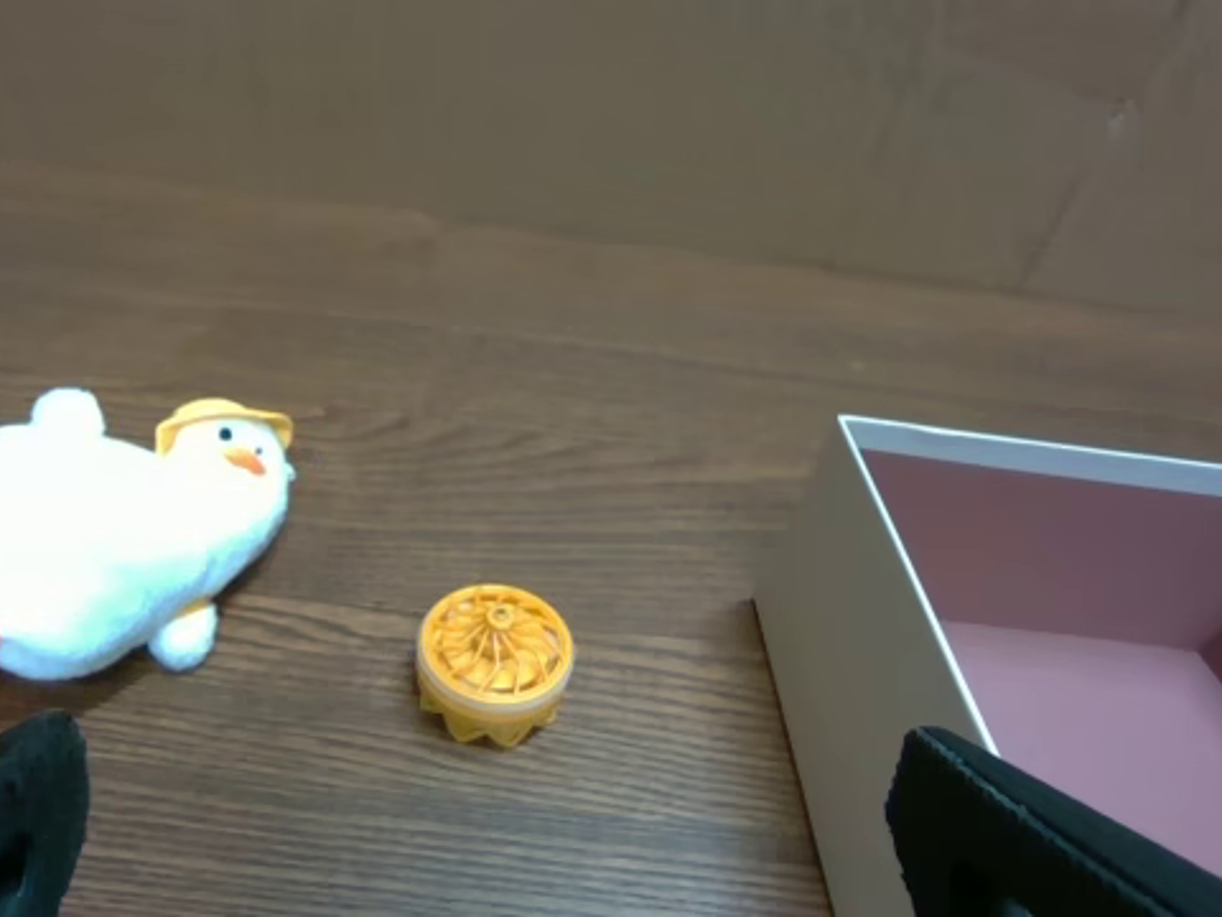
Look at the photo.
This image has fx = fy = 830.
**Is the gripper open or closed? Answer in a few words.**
It is open.

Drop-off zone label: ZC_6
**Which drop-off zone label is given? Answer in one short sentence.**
The drop-off zone label is ZC_6.

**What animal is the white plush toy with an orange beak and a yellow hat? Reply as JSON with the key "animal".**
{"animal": "duck"}

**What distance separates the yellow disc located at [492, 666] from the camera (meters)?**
Around 0.266 m.

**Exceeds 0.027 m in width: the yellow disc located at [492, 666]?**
Yes.

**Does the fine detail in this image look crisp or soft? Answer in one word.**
Soft

